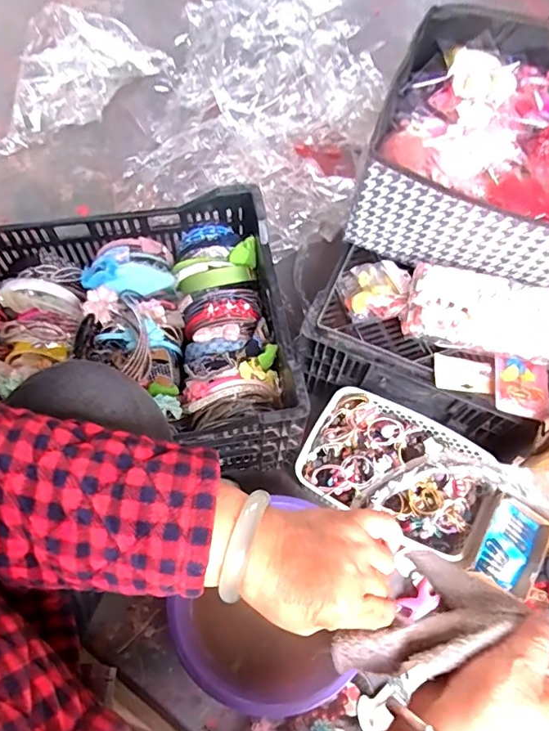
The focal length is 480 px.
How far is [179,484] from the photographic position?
282 mm

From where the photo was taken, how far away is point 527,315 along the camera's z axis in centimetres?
67.9

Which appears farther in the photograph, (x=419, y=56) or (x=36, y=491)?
(x=419, y=56)

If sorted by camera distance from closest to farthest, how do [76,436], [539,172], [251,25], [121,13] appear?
1. [76,436]
2. [539,172]
3. [251,25]
4. [121,13]

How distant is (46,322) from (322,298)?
42.7 cm

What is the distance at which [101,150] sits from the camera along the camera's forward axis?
123.3 cm

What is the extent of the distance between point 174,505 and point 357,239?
24.74 inches

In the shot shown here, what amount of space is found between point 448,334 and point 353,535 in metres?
0.482

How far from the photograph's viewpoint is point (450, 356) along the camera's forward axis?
0.744m

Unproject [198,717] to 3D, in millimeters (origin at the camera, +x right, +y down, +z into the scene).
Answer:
(-116, 533, 631)

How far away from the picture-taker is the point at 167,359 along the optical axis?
0.741m

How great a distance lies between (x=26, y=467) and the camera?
273 mm

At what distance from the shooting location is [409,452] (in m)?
0.769

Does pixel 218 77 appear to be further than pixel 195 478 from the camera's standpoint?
Yes

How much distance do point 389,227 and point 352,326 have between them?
5.85 inches

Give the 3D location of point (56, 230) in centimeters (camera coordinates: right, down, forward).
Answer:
(-34.5, -20.0, 81.0)

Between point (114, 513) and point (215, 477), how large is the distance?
0.064 meters

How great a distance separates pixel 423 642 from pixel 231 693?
0.414m

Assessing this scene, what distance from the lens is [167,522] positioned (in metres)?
0.269

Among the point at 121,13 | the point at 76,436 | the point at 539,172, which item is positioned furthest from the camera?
the point at 121,13

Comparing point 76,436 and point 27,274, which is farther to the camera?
point 27,274

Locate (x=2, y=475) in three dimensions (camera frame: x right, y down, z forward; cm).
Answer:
(-15.8, 6.6, 26.8)

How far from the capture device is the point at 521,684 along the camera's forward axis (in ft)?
0.808
